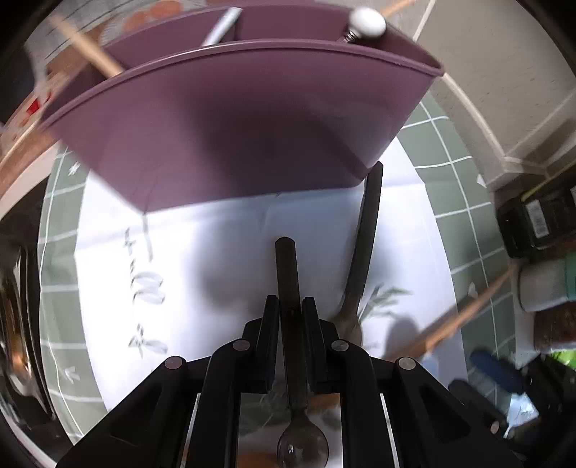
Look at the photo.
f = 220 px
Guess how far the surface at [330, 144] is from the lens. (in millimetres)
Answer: 103 mm.
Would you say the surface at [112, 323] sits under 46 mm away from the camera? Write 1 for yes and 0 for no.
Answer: 0
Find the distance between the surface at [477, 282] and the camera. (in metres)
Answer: 0.143 m.
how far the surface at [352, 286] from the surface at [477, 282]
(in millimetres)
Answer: 129 mm.
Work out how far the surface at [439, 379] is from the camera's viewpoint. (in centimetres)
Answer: 11.9 cm.
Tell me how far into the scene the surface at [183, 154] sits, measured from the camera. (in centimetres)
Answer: 9.0 cm.
